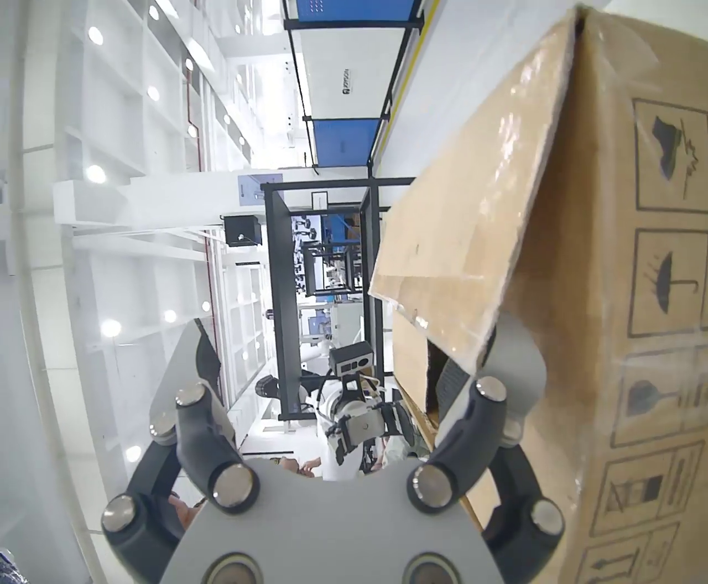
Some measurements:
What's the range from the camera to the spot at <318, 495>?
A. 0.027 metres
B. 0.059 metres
B.
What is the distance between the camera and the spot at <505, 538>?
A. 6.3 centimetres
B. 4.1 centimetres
A.
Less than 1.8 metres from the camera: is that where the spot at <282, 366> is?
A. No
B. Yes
B.
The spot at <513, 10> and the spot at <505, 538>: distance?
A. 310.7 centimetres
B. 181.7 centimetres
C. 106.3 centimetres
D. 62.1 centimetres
B.
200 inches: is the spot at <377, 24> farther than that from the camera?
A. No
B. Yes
A.
